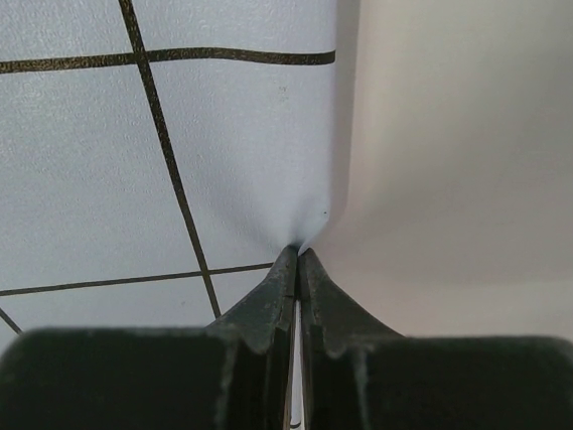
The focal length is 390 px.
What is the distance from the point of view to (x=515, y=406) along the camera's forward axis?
3.0 cm

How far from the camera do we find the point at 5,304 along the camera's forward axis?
0.182m

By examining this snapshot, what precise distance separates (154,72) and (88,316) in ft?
0.428

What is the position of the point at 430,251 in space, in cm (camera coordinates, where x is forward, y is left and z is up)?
(15.4, -5.7, -1.4)

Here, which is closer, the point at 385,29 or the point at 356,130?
the point at 385,29

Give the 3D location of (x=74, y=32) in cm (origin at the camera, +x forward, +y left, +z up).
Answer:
(10.5, 5.6, 4.8)

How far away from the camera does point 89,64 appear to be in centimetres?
11.0

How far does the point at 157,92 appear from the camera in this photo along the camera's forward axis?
0.115 meters

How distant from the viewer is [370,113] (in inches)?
4.37

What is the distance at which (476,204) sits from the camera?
13.9cm

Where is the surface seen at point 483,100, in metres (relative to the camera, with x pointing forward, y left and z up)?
(0.109, -0.056, 0.033)

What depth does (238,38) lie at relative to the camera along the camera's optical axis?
105 millimetres

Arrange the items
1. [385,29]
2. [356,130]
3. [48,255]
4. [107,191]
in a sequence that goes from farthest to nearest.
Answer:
[48,255]
[107,191]
[356,130]
[385,29]

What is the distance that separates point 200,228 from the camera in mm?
150

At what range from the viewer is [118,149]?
0.420ft

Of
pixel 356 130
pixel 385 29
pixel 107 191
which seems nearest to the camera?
pixel 385 29

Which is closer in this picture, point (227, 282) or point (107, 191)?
point (107, 191)

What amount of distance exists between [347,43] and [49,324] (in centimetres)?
18.6

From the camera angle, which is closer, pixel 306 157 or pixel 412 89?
pixel 412 89

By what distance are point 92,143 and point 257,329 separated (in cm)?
8.8

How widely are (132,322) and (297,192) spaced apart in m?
0.114

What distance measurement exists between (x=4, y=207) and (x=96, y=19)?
0.268ft

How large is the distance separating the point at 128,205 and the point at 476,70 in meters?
0.121
